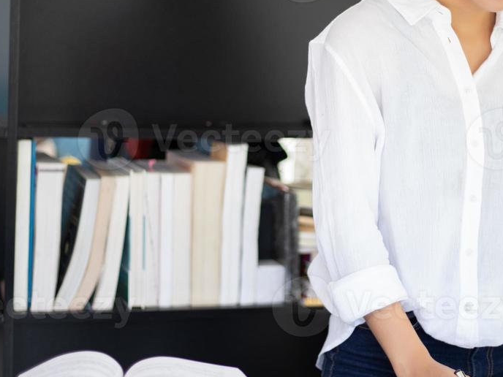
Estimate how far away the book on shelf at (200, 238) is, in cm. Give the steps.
Edges: (196, 154), (196, 306)
Real size ≈ 36.9 cm
Size in pixels = 306 − 154 = 152 px
Focal length ≈ 1040 px
Depth = focal length × real size / size in pixels = 1040 × 36.9 / 152 = 252.5 cm
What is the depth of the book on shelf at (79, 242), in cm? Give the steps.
Edges: (94, 173), (65, 310)
Real size ≈ 32.3 cm
Size in pixels = √((94 − 65)² + (310 − 173)²) = 140 px
Depth = focal length × real size / size in pixels = 1040 × 32.3 / 140 = 239.9 cm
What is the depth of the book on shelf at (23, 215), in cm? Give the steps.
Edges: (27, 139), (20, 312)
Real size ≈ 38.9 cm
Size in pixels = √((27 − 20)² + (312 − 139)²) = 173 px
Depth = focal length × real size / size in pixels = 1040 × 38.9 / 173 = 233.8 cm
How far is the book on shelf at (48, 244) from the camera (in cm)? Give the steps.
Edges: (51, 160), (40, 311)
Real size ≈ 34.5 cm
Size in pixels = √((51 − 40)² + (311 − 160)²) = 151 px
Depth = focal length × real size / size in pixels = 1040 × 34.5 / 151 = 237.6 cm
